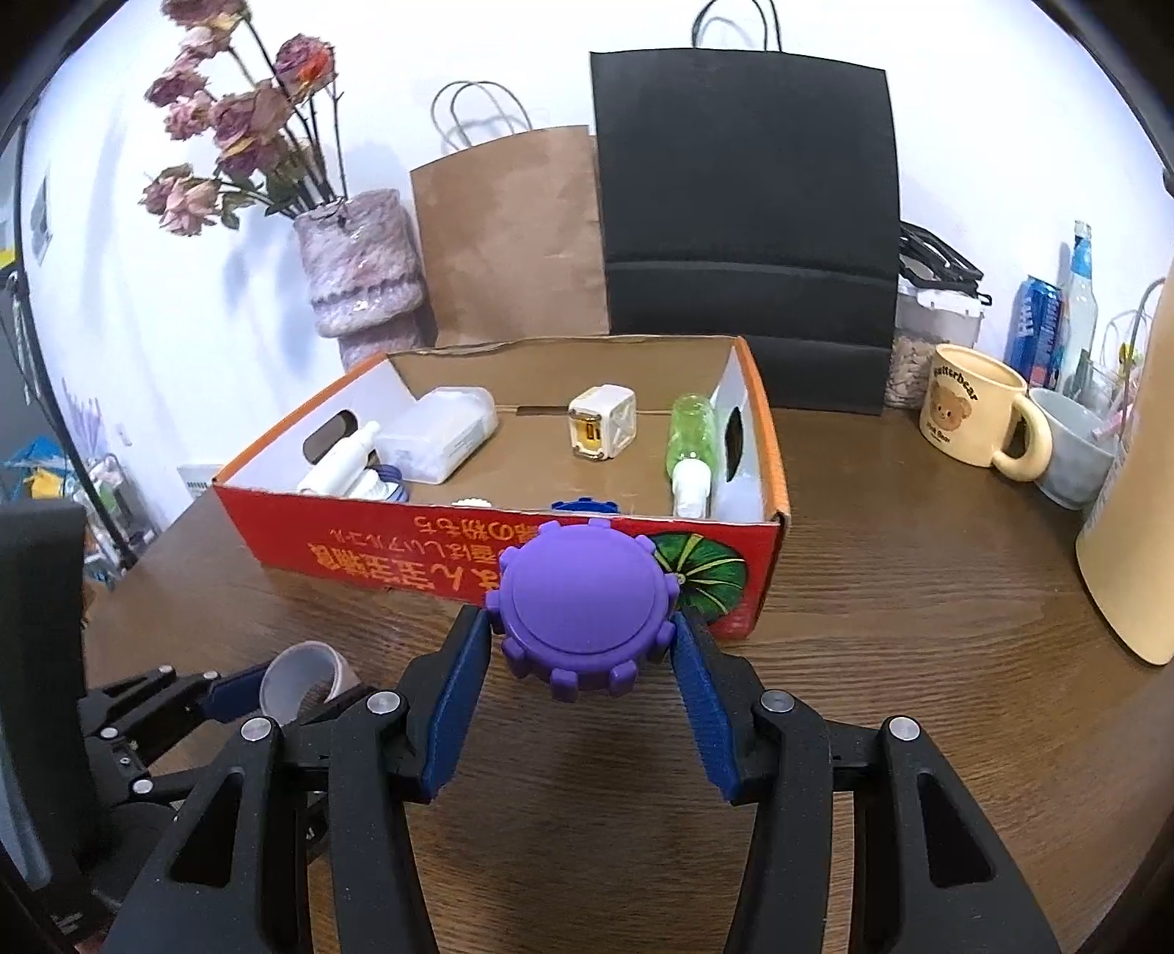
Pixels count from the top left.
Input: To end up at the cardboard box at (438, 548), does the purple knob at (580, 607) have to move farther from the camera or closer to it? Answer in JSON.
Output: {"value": "farther"}
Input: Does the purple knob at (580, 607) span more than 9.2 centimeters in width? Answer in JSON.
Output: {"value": false}
